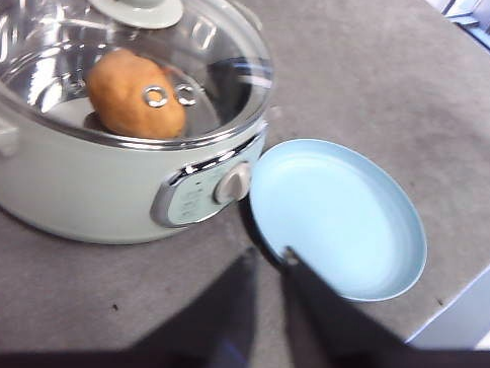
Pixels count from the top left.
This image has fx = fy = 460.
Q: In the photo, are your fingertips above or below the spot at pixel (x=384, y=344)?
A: Above.
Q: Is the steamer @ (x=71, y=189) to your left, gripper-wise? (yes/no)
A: Yes.
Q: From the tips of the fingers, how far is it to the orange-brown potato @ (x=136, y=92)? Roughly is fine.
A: 267 mm.
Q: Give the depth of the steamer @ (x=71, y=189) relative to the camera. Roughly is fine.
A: 312 mm.
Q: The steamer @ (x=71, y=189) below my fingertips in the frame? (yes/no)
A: No.
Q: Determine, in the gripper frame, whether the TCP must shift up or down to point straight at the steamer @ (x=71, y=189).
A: Down.
